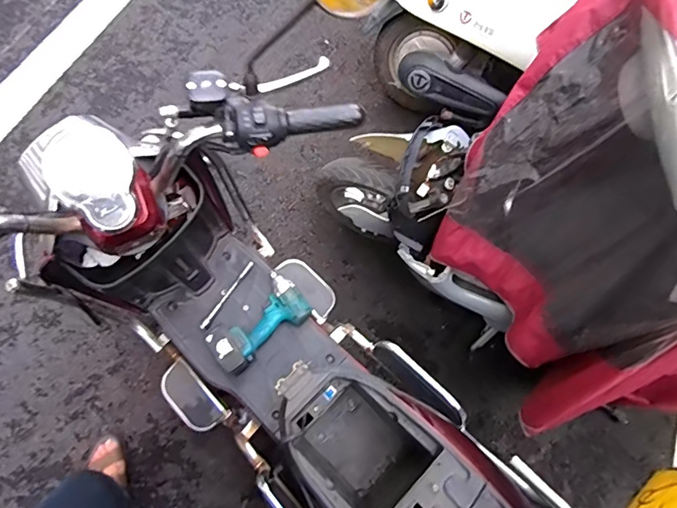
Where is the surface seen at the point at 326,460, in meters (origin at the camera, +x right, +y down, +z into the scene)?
(-0.027, 0.452, 1.040)

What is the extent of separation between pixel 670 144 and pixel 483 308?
2.204ft

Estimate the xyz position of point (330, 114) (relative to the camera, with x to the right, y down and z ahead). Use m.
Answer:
(-0.011, -0.184, 0.626)

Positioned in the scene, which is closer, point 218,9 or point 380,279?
point 380,279

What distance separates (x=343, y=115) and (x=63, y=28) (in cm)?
165.7

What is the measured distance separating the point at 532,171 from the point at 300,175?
0.933 m

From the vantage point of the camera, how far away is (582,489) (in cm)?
146.3

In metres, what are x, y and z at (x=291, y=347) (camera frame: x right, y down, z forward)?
(-0.111, 0.222, 1.129)

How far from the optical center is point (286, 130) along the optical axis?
609 millimetres

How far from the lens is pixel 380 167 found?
1291 mm

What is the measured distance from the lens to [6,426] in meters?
1.271

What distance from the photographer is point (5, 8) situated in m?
1.764

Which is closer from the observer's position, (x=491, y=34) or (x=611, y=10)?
(x=611, y=10)

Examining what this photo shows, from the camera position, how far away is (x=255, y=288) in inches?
46.52

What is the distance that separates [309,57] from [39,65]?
992 mm

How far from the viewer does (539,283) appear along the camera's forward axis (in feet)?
3.292

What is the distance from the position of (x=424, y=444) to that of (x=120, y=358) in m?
0.965

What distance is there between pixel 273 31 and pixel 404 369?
1.492 meters

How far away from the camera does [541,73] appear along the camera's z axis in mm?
856

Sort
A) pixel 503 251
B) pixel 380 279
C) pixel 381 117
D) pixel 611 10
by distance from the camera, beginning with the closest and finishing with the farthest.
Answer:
pixel 611 10
pixel 503 251
pixel 380 279
pixel 381 117

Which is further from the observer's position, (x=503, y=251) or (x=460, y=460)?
(x=503, y=251)

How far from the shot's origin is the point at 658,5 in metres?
0.640

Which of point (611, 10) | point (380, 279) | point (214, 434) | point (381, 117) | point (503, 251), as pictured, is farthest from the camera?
point (381, 117)
